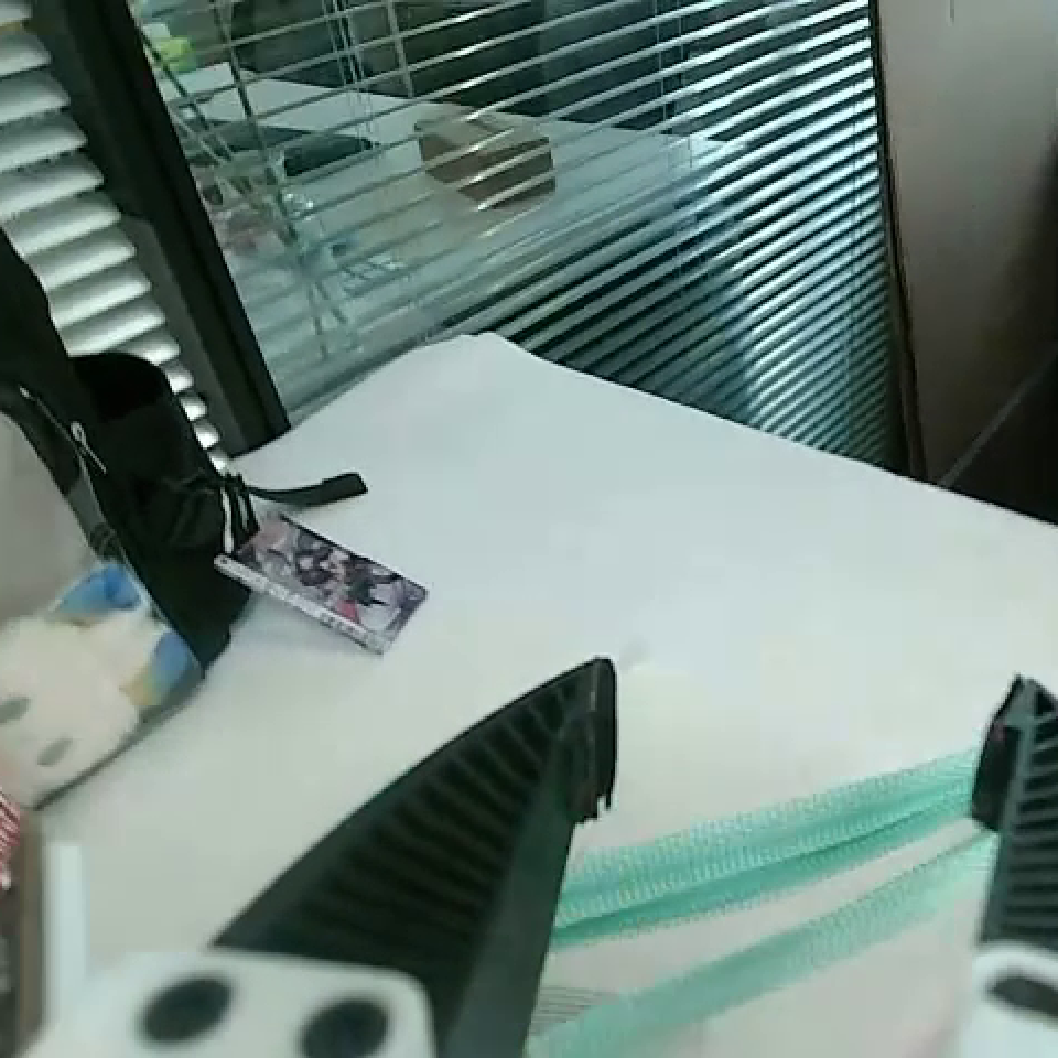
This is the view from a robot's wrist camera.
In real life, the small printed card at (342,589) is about 99 millimeters long.
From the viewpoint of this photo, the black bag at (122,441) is 471 millimeters away.
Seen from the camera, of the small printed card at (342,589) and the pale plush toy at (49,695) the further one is the small printed card.
